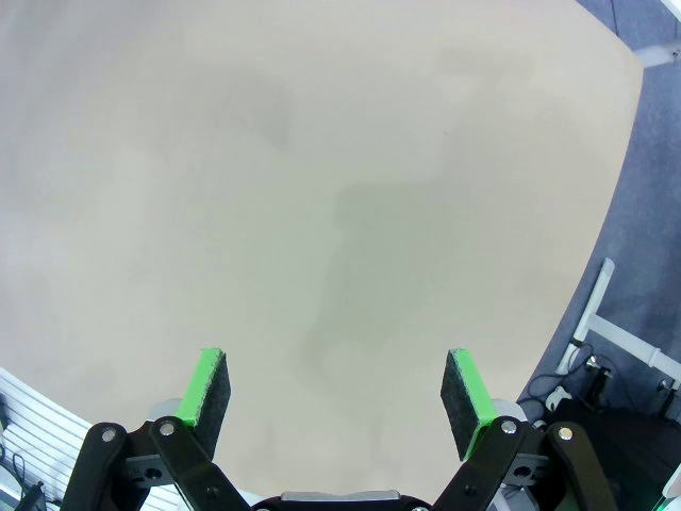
the depth at the spot at pixel (125,198)?
a) 14.9 centimeters
b) 7.6 centimeters
c) 29.2 centimeters
d) 57.4 centimeters
c
the depth at the spot at pixel (522,63)?
a) 17.2 centimeters
b) 9.9 centimeters
c) 29.9 centimeters
c
the depth at the spot at pixel (620,76)?
a) 62.7 centimeters
b) 31.5 centimeters
c) 15.8 centimeters
b
the depth at the spot at pixel (226,157)?
a) 15.3 centimeters
b) 29.4 centimeters
b
the depth at the spot at pixel (471,120)?
a) 16.2 centimeters
b) 30.8 centimeters
c) 8.5 centimeters
b
the depth at the spot at pixel (236,473)?
a) 36.4 centimeters
b) 21.4 centimeters
c) 7.4 centimeters
d) 12.6 centimeters
a
How far back from the lens is the spot at pixel (279,372)?
a) 12.1 centimeters
b) 34.1 centimeters
c) 24.2 centimeters
d) 17.1 centimeters
b
